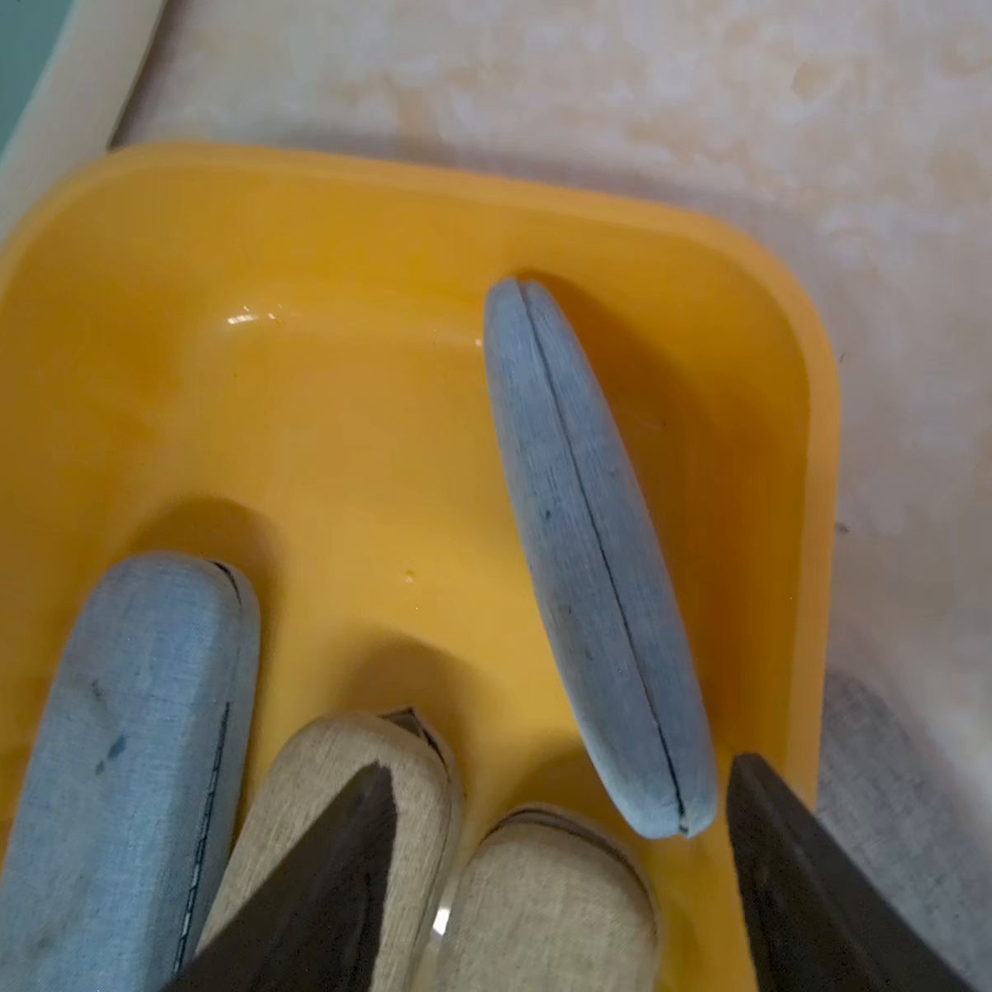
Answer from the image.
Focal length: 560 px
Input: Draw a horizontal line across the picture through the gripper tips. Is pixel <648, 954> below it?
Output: Yes.
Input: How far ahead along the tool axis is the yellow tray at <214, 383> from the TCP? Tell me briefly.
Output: 15.8 cm or so.
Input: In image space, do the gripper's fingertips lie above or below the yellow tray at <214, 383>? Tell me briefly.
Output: In the picture, the gripper's fingertips are below the yellow tray at <214, 383>.
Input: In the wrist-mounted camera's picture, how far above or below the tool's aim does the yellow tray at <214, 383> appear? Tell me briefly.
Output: Shift 2.0 cm up to line up.
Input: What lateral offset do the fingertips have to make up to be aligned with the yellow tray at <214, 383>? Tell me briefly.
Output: About 14.6 cm left, I think.
